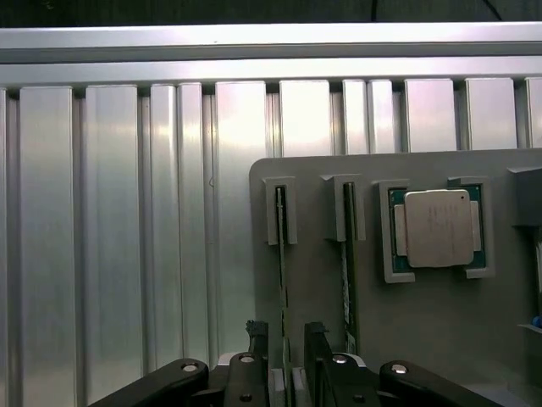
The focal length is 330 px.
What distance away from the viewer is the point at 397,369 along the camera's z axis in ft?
0.326

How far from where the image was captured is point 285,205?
17.7 cm

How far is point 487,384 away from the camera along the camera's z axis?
0.647 ft

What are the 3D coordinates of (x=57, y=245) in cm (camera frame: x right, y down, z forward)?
(-12.7, 2.3, 19.6)

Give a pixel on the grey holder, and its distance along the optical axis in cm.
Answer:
(423, 331), 19.6 cm

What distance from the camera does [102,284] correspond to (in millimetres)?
197

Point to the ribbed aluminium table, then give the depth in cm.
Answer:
(127,237), 19.9 cm

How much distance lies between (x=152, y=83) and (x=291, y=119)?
8.9 centimetres

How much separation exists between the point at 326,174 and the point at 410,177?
0.167 feet

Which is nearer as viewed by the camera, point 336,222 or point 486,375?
point 336,222

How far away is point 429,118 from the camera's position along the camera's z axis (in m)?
0.209

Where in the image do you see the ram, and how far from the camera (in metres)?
(282, 271), 0.175 metres

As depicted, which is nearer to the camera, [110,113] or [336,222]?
[336,222]

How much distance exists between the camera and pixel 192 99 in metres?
0.204

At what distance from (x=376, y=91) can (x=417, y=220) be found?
0.085m

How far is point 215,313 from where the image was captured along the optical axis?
20.0cm

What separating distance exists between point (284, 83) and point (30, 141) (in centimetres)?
15.8

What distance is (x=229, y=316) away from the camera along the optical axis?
198mm

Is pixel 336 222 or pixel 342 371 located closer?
pixel 342 371

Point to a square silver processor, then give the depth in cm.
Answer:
(438, 227), 18.5 cm

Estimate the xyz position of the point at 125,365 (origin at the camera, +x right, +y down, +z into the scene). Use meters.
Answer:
(-0.086, 0.094, 0.195)
